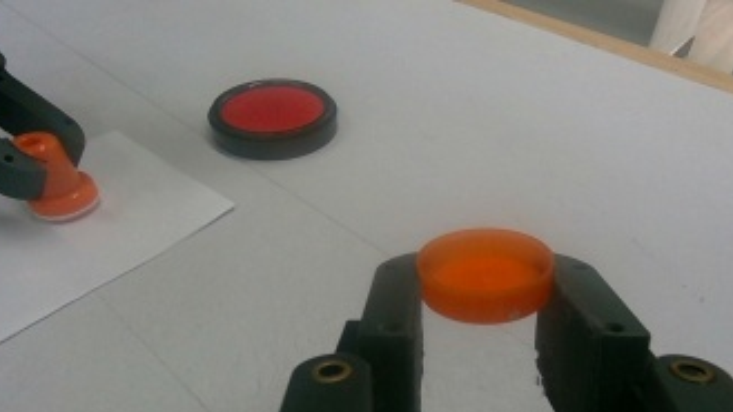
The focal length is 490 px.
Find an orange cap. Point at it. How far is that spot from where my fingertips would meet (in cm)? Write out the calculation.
Where the fingertips would meet: at (476, 295), depth ≈ 11.2 cm
Orange cap: at (65, 201), depth ≈ 20.5 cm
Ahead = object depth − fingertip depth = 20.5 − 11.2 = 9.3 cm
Right of the fingertips ≈ -16.8 cm
Down from the fingertips ≈ -3.4 cm
Distance = √(ahead² + right² + down²) = √(9.3² + (-16.8)² + (-3.4)²) = 19.5 cm
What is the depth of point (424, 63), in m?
0.35
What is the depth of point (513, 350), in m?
0.18
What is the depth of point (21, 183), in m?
0.19
